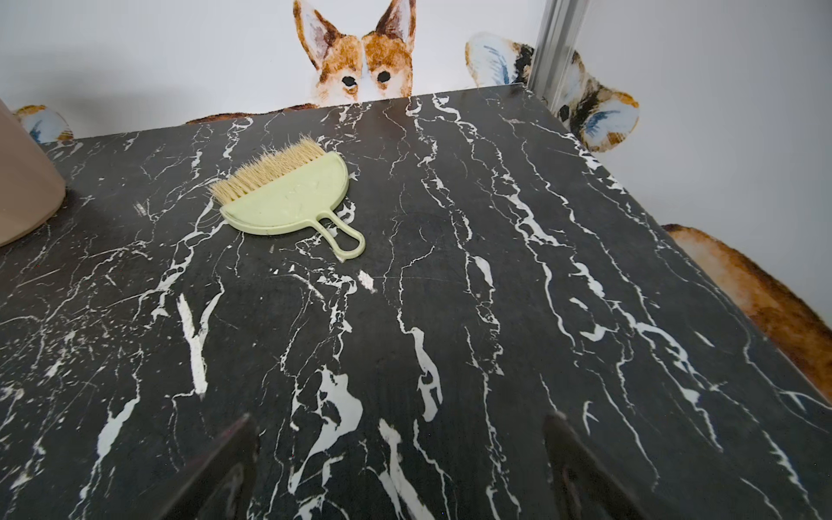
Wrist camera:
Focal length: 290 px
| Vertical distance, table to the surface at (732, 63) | 3.0in |
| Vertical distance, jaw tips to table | 2.6in |
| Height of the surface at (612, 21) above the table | 2.8in |
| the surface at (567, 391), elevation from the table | 0.0in |
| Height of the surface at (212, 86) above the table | 1.0in |
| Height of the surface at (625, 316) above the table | 0.0in |
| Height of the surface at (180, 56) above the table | 2.3in |
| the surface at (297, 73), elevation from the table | 1.2in |
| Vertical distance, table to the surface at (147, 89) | 1.2in |
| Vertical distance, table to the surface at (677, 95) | 1.8in |
